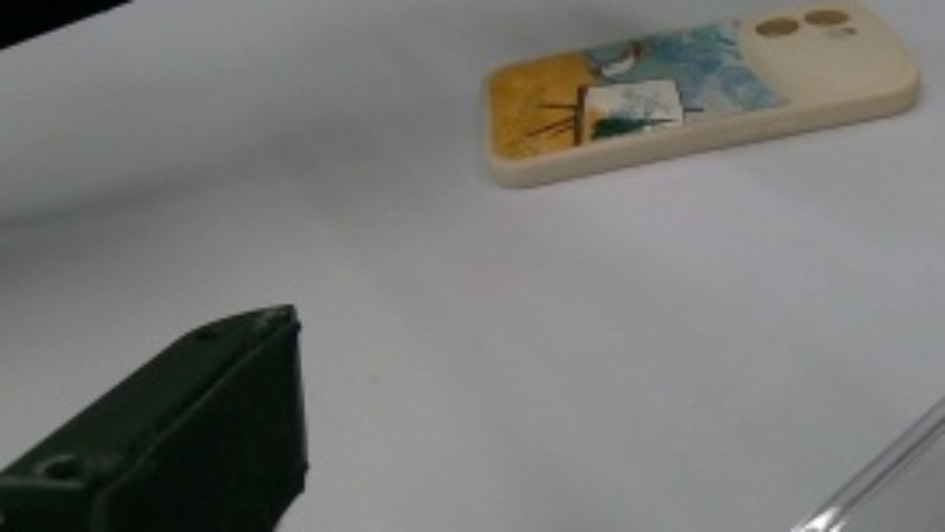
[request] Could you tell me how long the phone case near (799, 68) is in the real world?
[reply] 0.162 m
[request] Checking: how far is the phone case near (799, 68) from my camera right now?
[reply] 0.292 m
